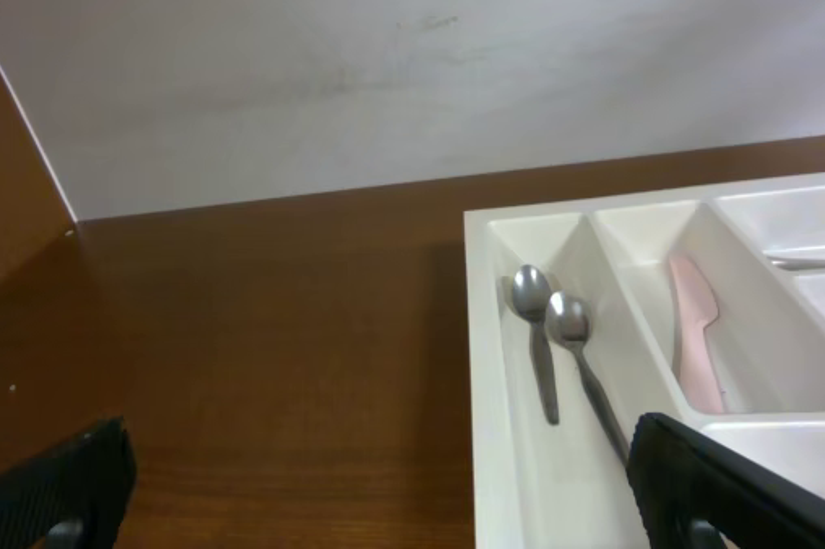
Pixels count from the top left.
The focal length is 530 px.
The lateral offset of the spoon handle seen at (539, 343) from the gripper fingertips is 104 mm to the right.
The gripper's remaining advance to be level with the spoon handle seen at (539, 343) is 222 mm.
